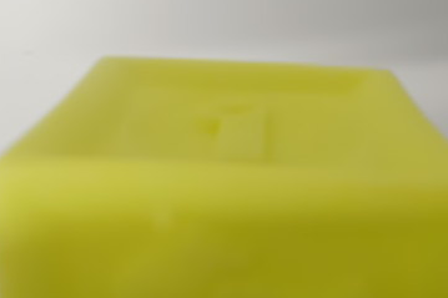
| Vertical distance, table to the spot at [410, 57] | 0 centimeters. |
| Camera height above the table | 28 centimeters. |
